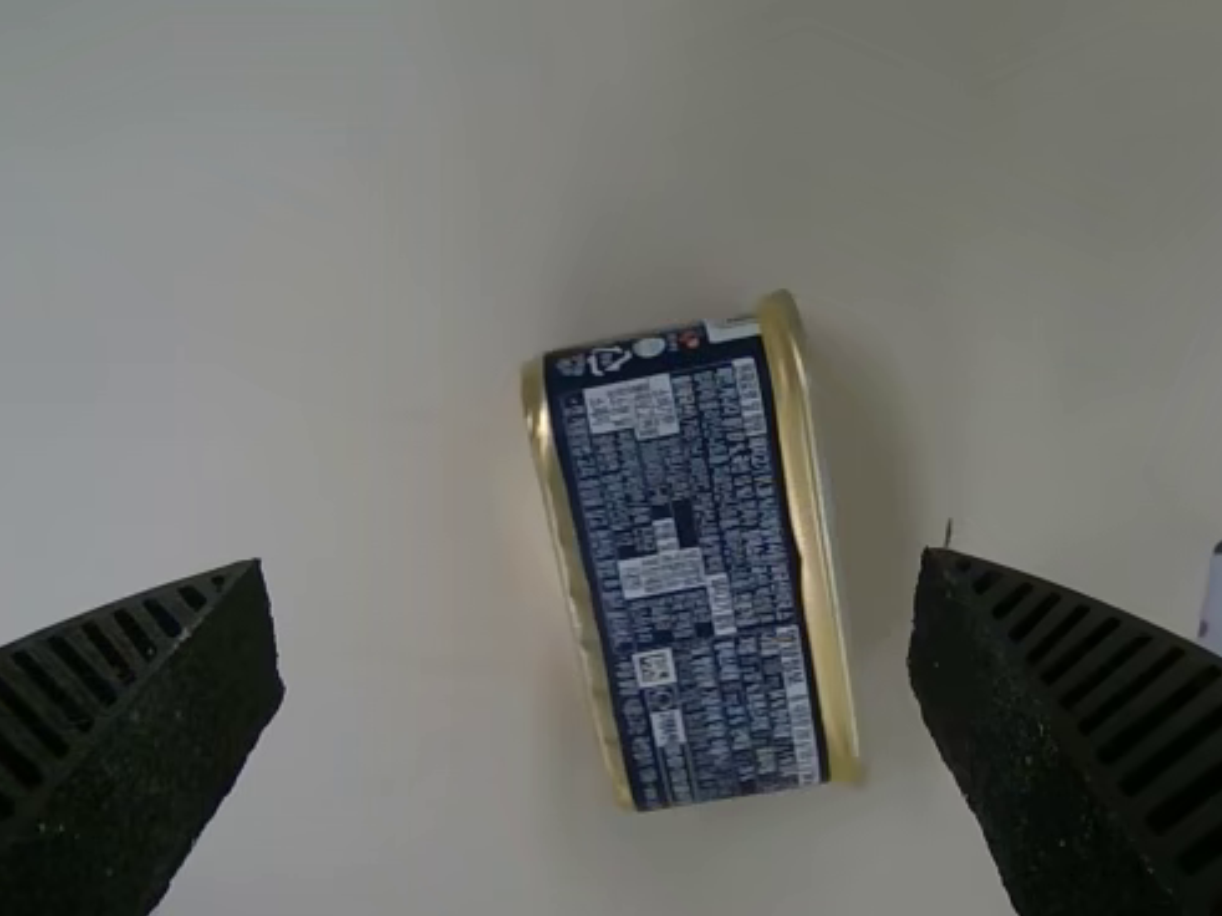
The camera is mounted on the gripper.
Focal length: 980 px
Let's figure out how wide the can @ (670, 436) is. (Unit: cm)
4.8 cm
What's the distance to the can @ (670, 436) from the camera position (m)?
0.168 m
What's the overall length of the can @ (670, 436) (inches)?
3.5 in
